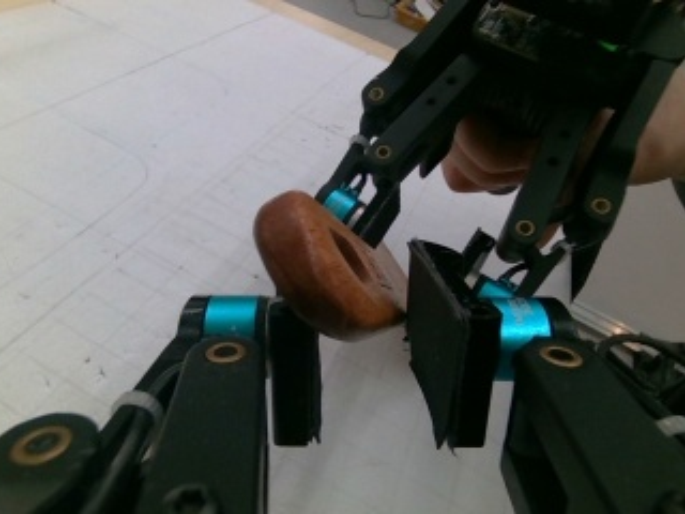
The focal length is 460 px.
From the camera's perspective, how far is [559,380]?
6.6 centimetres

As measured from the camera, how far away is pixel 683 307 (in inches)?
59.29

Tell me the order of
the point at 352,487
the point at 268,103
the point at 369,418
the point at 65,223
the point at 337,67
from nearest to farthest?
the point at 352,487 < the point at 369,418 < the point at 65,223 < the point at 268,103 < the point at 337,67

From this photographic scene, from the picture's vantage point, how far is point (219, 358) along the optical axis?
0.068 metres

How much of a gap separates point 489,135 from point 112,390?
187 millimetres

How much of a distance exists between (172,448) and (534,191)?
12.5cm

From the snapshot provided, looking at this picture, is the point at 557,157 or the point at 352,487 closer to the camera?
the point at 557,157

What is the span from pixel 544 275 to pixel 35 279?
8.63 inches

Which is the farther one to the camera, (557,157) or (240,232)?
(240,232)

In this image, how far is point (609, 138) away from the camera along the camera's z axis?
14.4cm

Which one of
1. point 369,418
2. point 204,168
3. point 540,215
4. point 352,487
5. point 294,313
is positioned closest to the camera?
point 294,313

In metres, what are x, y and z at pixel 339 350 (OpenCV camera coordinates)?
(-0.002, 0.047, 0.237)

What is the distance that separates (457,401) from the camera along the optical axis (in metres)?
0.079

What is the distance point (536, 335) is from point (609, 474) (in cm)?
3.3

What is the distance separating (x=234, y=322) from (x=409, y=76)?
0.370 ft

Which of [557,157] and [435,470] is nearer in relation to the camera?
[557,157]

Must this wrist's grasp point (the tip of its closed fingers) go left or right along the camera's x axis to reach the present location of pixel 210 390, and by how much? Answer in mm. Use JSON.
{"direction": "left", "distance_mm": 22}

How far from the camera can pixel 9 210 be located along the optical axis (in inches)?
9.28

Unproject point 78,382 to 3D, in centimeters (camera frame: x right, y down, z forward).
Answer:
(-11.0, 5.2, 18.7)

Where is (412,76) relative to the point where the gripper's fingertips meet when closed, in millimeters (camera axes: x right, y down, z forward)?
(19, -67, 45)

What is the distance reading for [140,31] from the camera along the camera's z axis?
1.368 ft

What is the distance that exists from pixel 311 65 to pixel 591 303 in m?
1.244

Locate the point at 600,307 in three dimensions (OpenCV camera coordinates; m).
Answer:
(0.750, 0.146, 1.387)

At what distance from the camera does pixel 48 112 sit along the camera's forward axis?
300mm

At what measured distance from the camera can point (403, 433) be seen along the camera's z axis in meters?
0.215

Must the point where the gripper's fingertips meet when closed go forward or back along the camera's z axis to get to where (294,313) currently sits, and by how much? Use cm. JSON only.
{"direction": "back", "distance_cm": 3.1}

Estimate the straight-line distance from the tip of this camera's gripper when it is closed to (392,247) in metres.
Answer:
0.194
